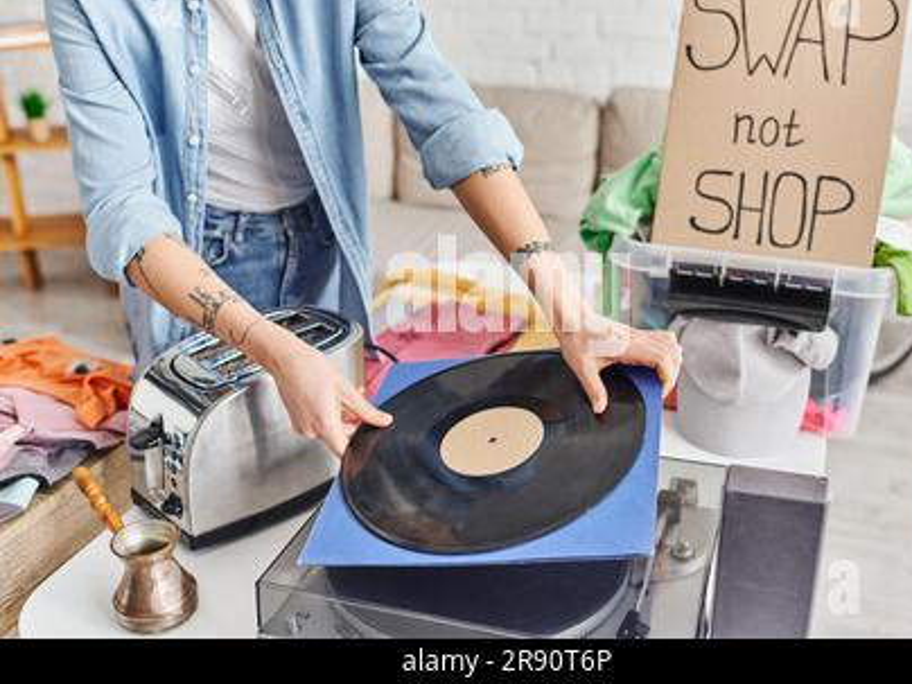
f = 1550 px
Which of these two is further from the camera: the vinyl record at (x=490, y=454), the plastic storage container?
plastic storage container

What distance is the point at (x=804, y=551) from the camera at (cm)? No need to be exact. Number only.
140

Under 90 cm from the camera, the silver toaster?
no

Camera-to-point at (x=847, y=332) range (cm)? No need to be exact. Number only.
178

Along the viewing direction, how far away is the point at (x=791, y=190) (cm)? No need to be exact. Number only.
174

